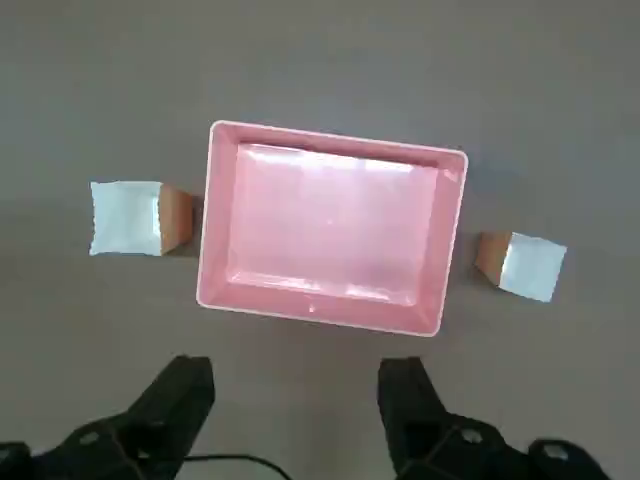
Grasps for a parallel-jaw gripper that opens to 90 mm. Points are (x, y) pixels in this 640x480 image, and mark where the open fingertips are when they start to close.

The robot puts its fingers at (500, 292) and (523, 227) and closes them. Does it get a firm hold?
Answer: Yes

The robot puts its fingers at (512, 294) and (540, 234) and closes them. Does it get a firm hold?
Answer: Yes

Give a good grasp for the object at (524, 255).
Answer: [[509, 294], [535, 231]]

